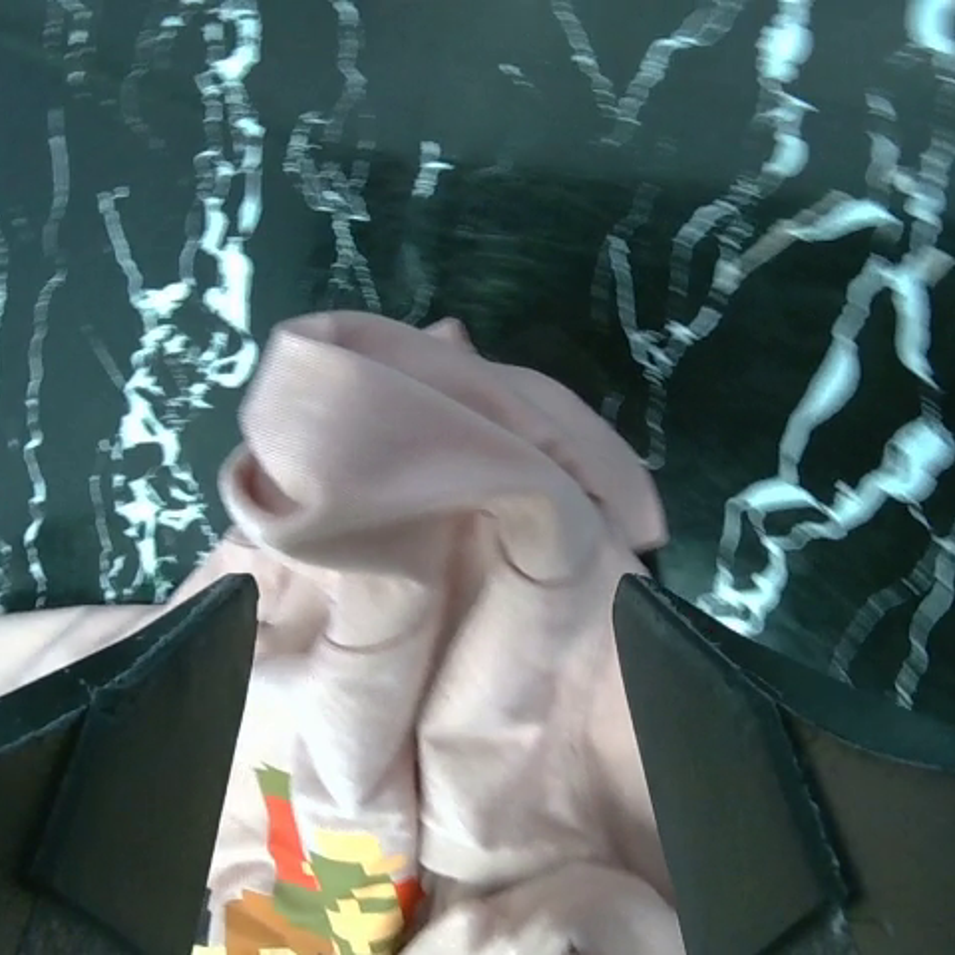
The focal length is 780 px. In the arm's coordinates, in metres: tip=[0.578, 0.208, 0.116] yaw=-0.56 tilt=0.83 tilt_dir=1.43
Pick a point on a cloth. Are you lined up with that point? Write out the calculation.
Cloth: at (436, 794)
Where the gripper would land if lowered vertically: (497, 549)
Error right in the picture ≈ -0.031 m
Error up in the picture ≈ -0.084 m
Picture right, in the arm's axes = (cos(yaw), sin(yaw)) = (cos(-0.56), sin(-0.56)) = (0.847, -0.531)
Picture up, in the arm's axes = (-sin(yaw), cos(yaw)) = (0.531, 0.847)
Move = error right * picture right + error up * picture up = -0.031 * (0.847, -0.531) + (-0.084) * (0.531, 0.847) = (-0.071, -0.055) m
Goal = tip + move = (0.578, 0.208) + (-0.071, -0.055) = (0.507, 0.153) m
Length of the move = sqrt((-0.071)^2 + (-0.055)^2) = 0.090 m
Lined up (within 0.02 m)? 0.090 >= 0.02, so no
